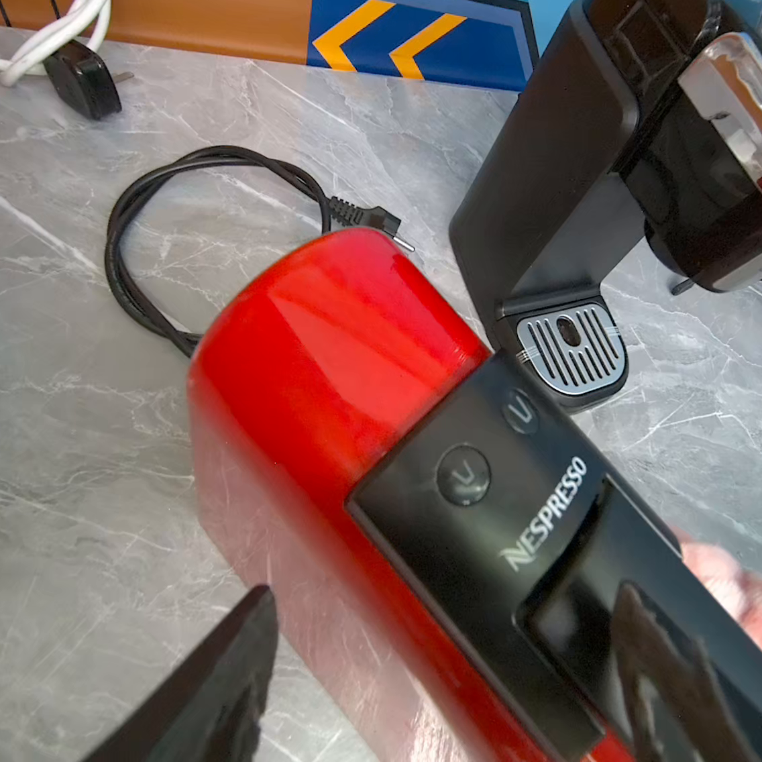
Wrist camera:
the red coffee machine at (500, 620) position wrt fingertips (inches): right by 0.4 / down by 0.2 / forward by 0.0
